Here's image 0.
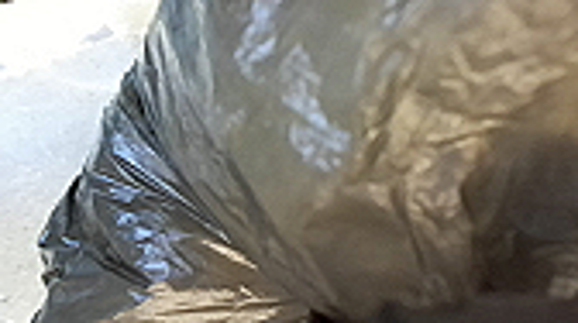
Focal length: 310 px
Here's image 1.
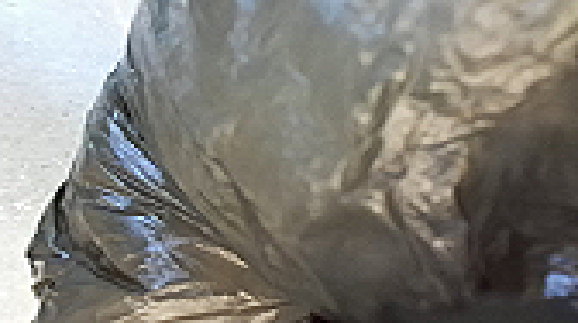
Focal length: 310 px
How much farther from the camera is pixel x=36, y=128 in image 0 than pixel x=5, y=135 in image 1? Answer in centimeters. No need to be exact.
10 cm.
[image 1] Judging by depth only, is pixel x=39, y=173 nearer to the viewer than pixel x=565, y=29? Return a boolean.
False
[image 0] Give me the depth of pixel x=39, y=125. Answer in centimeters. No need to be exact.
52 cm.
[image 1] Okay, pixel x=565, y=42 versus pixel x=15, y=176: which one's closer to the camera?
Pixel x=565, y=42.
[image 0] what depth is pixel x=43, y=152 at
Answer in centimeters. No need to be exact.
51 cm.
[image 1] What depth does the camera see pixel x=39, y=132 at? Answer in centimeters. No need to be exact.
43 cm.
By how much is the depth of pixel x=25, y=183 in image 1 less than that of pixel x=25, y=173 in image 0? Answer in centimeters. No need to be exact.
10 cm.
